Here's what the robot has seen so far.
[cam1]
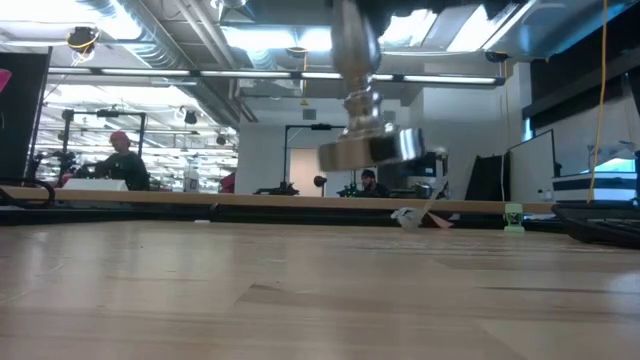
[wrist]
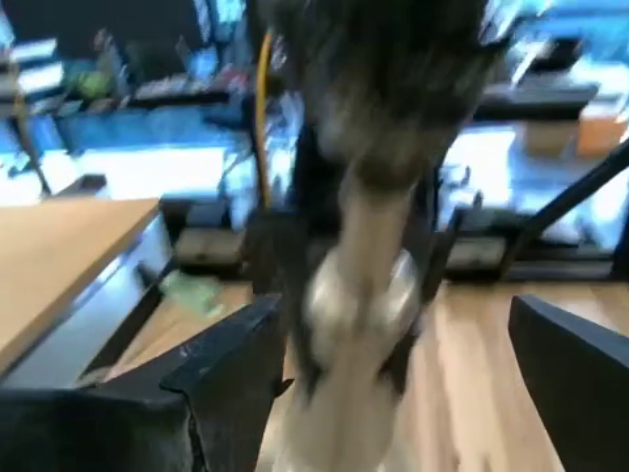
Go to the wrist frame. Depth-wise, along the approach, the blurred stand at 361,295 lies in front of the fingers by five centimetres.
